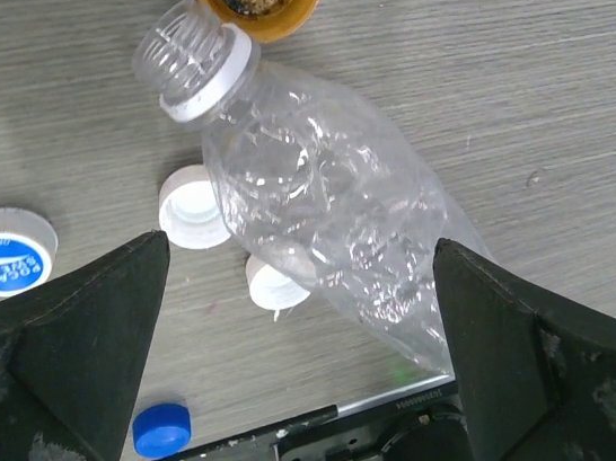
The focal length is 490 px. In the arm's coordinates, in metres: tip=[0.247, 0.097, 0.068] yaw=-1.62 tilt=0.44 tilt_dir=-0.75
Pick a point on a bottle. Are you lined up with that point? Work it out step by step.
Bottle: at (335, 204)
Where the gripper would land: (291, 233)
Error right in the picture ≈ 0.015 m
Error up in the picture ≈ 0.009 m
Picture right, in the arm's axes = (cos(yaw), sin(yaw)) = (cos(-1.62), sin(-1.62)) = (-0.049, -0.999)
Picture up, in the arm's axes = (-sin(yaw), cos(yaw)) = (0.999, -0.049)
Move = error right · picture right + error up · picture up = 0.015 · (-0.049, -0.999) + 0.009 · (0.999, -0.049) = (0.008, -0.015) m
Target = tip + move = (0.247, 0.097) + (0.008, -0.015) = (0.255, 0.082) m
Length of the move = √(0.008² + (-0.015)²) = 0.017 m
Lined up (within 0.02 m)? 0.017 < 0.02, so yes
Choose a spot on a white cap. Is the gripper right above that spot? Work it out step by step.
White cap: at (10, 240)
Where the gripper would land: (291, 233)
Error right in the picture ≈ -0.090 m
Error up in the picture ≈ -0.008 m
Picture right, in the arm's axes = (cos(yaw), sin(yaw)) = (cos(-1.62), sin(-1.62)) = (-0.049, -0.999)
Picture up, in the arm's axes = (-sin(yaw), cos(yaw)) = (0.999, -0.049)
Move = error right · picture right + error up · picture up = -0.090 · (-0.049, -0.999) + (-0.008) · (0.999, -0.049) = (-0.004, 0.090) m
Target = tip + move = (0.247, 0.097) + (-0.004, 0.090) = (0.243, 0.187) m
Length of the move = √((-0.004)² + 0.090²) = 0.090 m
Lined up (within 0.02 m)? 0.090 ≥ 0.02, so no
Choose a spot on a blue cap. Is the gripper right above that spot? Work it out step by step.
Blue cap: at (163, 422)
Where the gripper would land: (291, 233)
Error right in the picture ≈ -0.058 m
Error up in the picture ≈ -0.142 m
Picture right, in the arm's axes = (cos(yaw), sin(yaw)) = (cos(-1.62), sin(-1.62)) = (-0.049, -0.999)
Picture up, in the arm's axes = (-sin(yaw), cos(yaw)) = (0.999, -0.049)
Move = error right · picture right + error up · picture up = -0.058 · (-0.049, -0.999) + (-0.142) · (0.999, -0.049) = (-0.139, 0.065) m
Target = tip + move = (0.247, 0.097) + (-0.139, 0.065) = (0.108, 0.162) m
Length of the move = √((-0.139)² + 0.065²) = 0.153 m
Lined up (within 0.02 m)? 0.153 ≥ 0.02, so no
